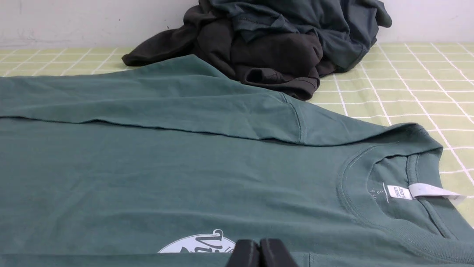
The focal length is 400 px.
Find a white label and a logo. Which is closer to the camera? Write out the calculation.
White label: at (398, 192), depth ~ 36.7 cm
Logo: at (205, 243), depth ~ 32.2 cm
Compare the depths: 32.2 < 36.7
Closer to the camera: logo
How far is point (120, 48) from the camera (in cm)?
76.0
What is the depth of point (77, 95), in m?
0.526
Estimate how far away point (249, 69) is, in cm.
56.1
